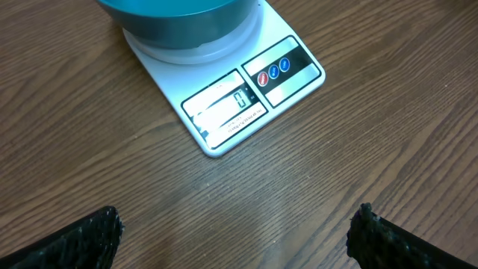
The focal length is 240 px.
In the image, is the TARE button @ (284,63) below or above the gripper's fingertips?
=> above
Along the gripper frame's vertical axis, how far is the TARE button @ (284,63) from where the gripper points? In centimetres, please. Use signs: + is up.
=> 2.8
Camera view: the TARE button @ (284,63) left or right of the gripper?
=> right
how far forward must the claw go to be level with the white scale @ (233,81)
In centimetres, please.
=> 17.0
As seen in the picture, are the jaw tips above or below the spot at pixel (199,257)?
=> above
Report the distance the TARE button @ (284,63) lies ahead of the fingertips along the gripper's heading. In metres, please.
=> 0.189
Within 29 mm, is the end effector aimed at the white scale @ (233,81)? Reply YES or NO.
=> YES
